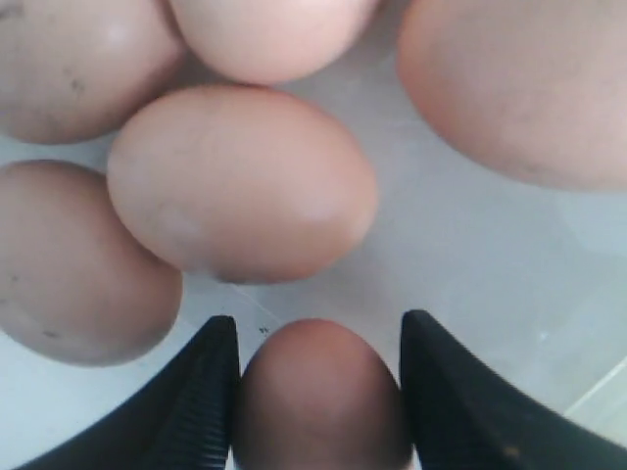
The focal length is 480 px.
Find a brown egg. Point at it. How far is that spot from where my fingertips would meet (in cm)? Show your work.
Where the fingertips would meet: pixel (318, 351), depth ~ 12.0 cm
Brown egg: pixel (242, 185), depth ~ 9.0 cm
Ahead = object depth - fingertip depth = 9.0 - 12.0 = -3.0 cm
Right of the fingertips ~ -1.5 cm
Down from the fingertips ~ -3.9 cm
Total distance = sqrt(ahead**2 + right**2 + down**2) = sqrt((-3.0)**2 + (-1.5)**2 + (-3.9)**2) = 5.1 cm
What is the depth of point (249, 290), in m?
0.14
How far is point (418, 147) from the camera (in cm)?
11.7
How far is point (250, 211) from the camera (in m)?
0.09
